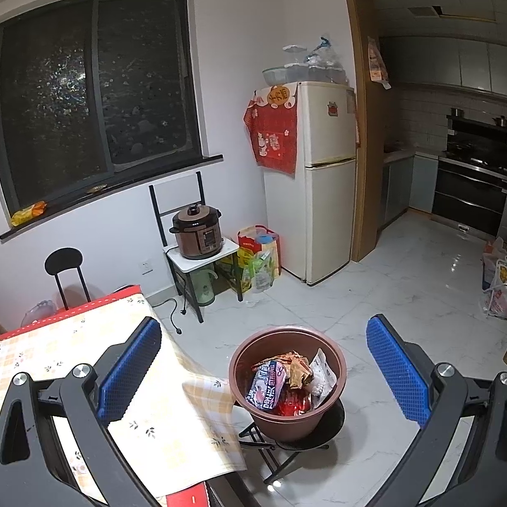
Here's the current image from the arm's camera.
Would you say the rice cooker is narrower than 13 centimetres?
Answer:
No.
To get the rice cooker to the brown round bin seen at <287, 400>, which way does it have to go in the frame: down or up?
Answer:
Down.
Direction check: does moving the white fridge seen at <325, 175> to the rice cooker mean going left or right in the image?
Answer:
Left.
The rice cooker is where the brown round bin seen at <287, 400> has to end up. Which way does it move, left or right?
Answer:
Left.
